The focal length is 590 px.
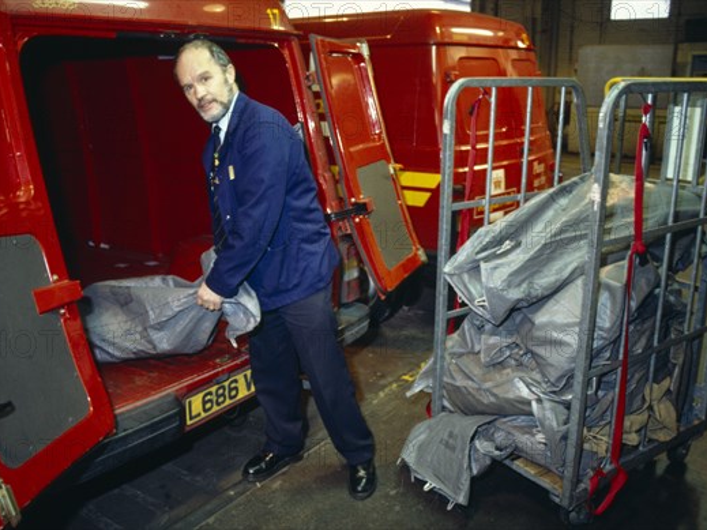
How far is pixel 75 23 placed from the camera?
214 cm

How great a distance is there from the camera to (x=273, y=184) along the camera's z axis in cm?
232

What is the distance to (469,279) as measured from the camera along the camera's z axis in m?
2.50

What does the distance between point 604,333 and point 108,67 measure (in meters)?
3.94

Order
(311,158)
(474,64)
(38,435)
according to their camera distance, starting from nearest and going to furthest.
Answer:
(38,435)
(311,158)
(474,64)

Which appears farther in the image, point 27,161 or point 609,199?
point 609,199

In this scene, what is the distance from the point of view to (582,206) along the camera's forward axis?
2.38m

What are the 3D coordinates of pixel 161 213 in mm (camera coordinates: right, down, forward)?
(-1495, -403, 4648)

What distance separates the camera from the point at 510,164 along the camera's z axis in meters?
5.00

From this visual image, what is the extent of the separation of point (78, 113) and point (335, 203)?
2.66 m

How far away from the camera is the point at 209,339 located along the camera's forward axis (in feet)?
9.37

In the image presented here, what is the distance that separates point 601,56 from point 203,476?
15.2 metres

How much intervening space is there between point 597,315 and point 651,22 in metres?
16.3

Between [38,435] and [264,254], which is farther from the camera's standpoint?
[264,254]

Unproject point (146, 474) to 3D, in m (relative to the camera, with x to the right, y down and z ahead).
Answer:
(-1.08, 1.09, 3.10)

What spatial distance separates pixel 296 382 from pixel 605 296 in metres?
1.49

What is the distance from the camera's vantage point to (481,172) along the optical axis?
4761 mm

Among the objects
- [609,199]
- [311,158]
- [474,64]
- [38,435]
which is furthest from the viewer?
[474,64]

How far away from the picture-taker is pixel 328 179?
3.18 metres

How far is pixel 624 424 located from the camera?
256 cm

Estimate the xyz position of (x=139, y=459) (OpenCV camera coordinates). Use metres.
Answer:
(-1.15, 1.04, 3.20)

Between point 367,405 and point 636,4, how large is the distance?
16358mm

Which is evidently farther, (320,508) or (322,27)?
(322,27)
